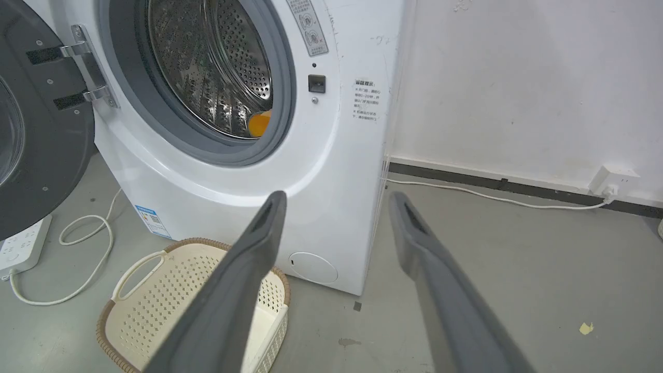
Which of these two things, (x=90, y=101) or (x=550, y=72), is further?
(x=550, y=72)

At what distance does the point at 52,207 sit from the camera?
444 mm

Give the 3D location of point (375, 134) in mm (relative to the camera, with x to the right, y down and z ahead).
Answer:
(55, -66, 318)

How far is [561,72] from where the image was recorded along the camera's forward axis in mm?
633

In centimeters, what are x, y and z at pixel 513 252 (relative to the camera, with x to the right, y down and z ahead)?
(49.9, 18.2, 68.9)

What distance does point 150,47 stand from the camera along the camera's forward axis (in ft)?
1.468

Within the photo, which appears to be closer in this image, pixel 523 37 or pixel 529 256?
pixel 523 37

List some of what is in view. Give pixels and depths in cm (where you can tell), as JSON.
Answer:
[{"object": "socket", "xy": [611, 178], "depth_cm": 72.9}, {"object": "power strip", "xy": [20, 248]}]

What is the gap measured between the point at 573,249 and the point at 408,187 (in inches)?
19.22

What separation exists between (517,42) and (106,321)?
3.463ft

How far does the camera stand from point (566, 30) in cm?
57.9

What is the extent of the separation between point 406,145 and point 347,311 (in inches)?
22.40

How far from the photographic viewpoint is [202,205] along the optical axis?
0.534 metres

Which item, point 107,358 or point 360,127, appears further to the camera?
point 107,358

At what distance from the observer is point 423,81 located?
744mm

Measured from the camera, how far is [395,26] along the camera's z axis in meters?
0.244

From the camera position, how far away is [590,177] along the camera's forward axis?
2.510ft

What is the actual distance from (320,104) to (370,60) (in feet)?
0.302
